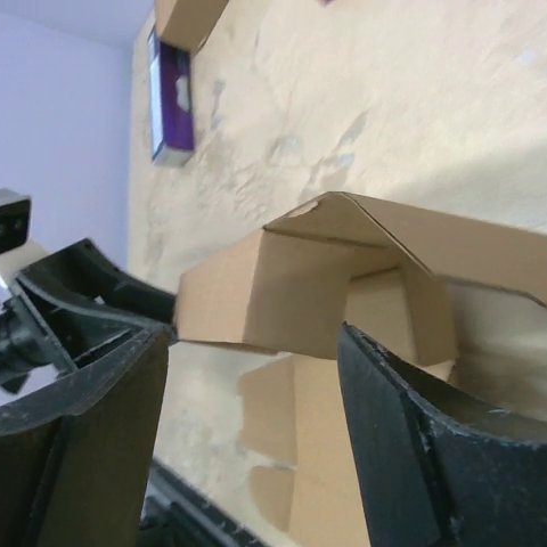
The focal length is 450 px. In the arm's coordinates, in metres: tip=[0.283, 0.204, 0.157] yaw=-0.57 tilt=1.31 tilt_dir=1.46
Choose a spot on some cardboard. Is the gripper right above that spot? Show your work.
Cardboard: pixel (271, 293)
Where the gripper would land: (498, 341)
Error right in the image ≈ -0.051 m
Error up in the image ≈ 0.023 m
Image right, in the arm's axes = (cos(yaw), sin(yaw)) = (cos(-0.57), sin(-0.57)) = (0.842, -0.540)
Image up, in the arm's axes = (-sin(yaw), cos(yaw)) = (0.540, 0.842)
Move = error right × image right + error up × image up = -0.051 × (0.842, -0.540) + 0.023 × (0.540, 0.842) = (-0.031, 0.047) m
Target = tip + move = (0.283, 0.204) + (-0.031, 0.047) = (0.252, 0.251) m
Distance to move = √((-0.031)² + 0.047²) = 0.056 m
Lined up (within 0.02 m)? 0.056 ≥ 0.02, so no
